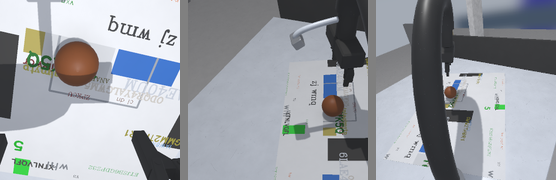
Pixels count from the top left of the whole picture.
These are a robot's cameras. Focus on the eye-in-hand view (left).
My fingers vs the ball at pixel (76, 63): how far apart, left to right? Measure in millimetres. right by 11 millimetres
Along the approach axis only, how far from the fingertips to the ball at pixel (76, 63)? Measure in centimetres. 11.2 centimetres
